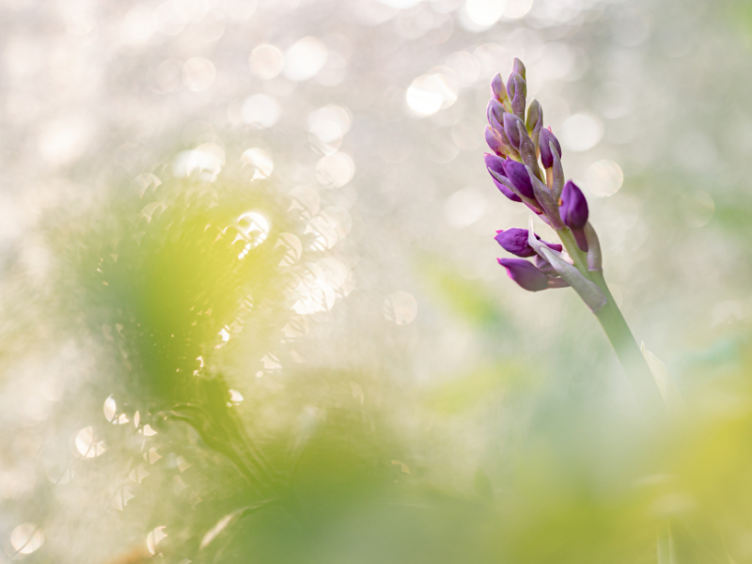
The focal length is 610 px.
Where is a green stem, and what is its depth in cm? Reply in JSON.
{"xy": [619, 335], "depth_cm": 10.0}
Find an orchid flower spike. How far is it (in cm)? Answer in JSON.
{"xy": [560, 211], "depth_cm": 10.4}
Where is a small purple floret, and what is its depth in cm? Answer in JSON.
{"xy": [520, 242], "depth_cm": 11.2}
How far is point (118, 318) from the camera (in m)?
0.11
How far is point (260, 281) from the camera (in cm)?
11.1
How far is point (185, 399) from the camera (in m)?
0.11
